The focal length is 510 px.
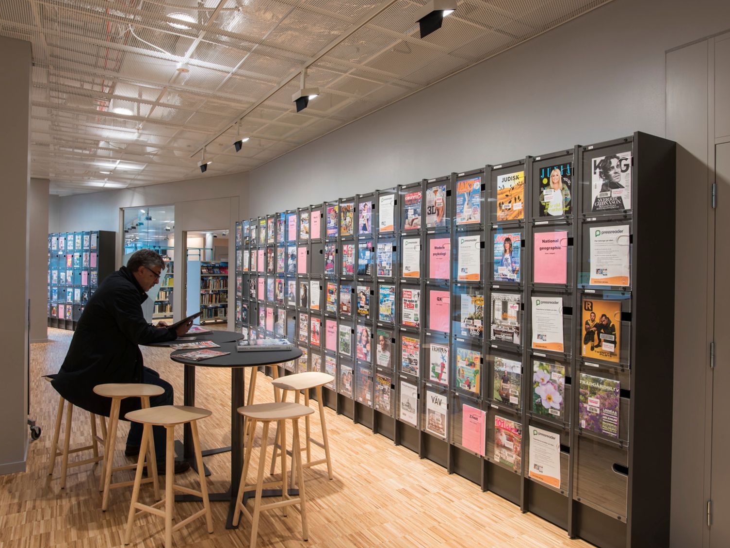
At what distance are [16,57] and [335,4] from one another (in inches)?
111

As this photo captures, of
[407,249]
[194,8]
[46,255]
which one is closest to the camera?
[194,8]

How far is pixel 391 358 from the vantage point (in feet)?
17.1

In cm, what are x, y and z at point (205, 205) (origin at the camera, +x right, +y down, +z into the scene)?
(-355, -153, 1124)

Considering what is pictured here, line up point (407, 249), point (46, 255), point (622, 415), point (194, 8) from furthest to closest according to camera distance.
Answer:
point (46, 255), point (407, 249), point (194, 8), point (622, 415)

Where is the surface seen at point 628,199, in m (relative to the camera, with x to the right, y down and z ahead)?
(1.65, -0.47, 3.20)

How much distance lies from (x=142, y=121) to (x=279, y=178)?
2553 millimetres

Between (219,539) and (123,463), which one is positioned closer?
(219,539)

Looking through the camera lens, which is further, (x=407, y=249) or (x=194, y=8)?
(x=407, y=249)

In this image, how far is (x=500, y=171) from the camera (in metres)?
4.04

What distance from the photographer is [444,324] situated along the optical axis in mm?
4552

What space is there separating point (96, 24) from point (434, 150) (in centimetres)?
329

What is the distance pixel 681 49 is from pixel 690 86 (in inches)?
10.4

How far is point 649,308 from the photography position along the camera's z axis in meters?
3.24

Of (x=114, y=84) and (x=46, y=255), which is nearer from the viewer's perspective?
(x=114, y=84)

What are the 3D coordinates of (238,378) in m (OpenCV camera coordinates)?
(-0.94, 0.77, 3.76)

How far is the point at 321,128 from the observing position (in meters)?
7.13

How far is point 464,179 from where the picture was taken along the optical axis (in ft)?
14.3

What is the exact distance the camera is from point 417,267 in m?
4.87

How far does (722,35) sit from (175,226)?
10878 mm

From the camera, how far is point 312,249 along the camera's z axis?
667cm

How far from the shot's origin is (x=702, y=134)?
324 cm

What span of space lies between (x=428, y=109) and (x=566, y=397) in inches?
129
